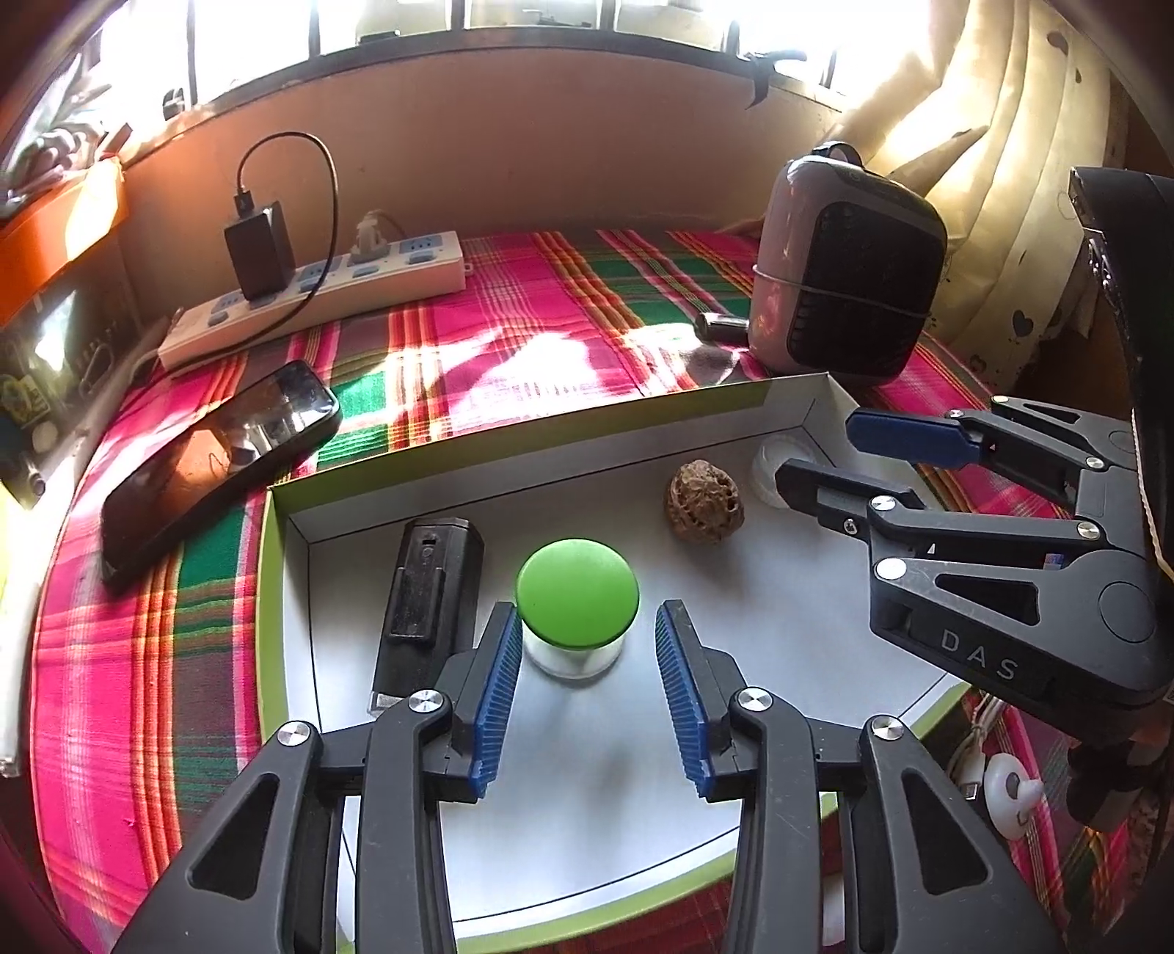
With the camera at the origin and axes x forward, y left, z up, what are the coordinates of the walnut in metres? (0.150, -0.039, -0.002)
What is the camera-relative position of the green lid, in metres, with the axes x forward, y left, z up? (0.119, 0.003, -0.025)
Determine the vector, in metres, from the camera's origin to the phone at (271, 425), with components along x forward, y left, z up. (0.182, 0.156, 0.036)
